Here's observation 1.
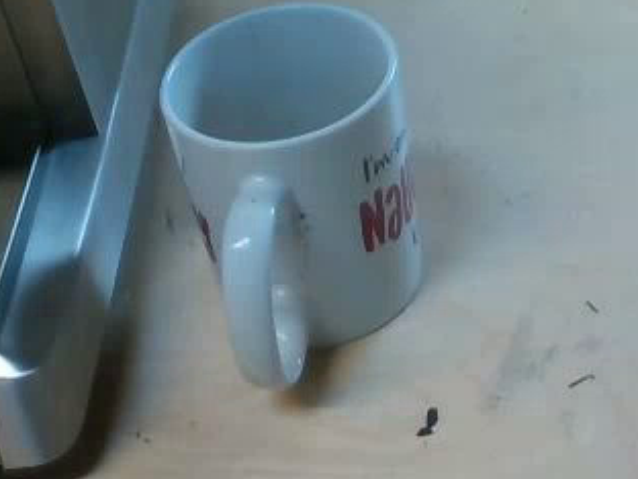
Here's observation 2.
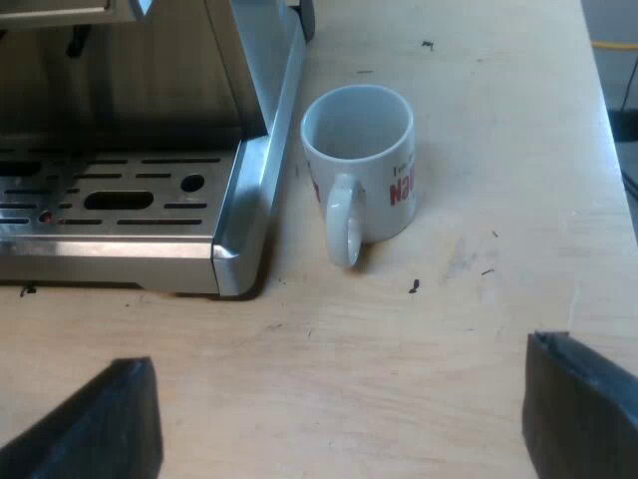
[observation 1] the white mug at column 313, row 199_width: 7.6 cm
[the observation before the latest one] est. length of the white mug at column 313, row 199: 12.2 cm
